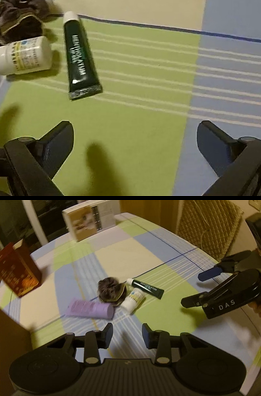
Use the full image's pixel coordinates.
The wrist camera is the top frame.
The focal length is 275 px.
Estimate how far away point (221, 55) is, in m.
0.213
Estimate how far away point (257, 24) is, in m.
0.225
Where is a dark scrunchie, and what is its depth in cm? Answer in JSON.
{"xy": [21, 15], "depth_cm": 22.4}
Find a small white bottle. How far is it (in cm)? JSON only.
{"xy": [22, 55], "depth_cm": 21.1}
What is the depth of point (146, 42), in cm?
23.0
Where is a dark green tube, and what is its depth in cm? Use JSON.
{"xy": [79, 59], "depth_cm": 21.9}
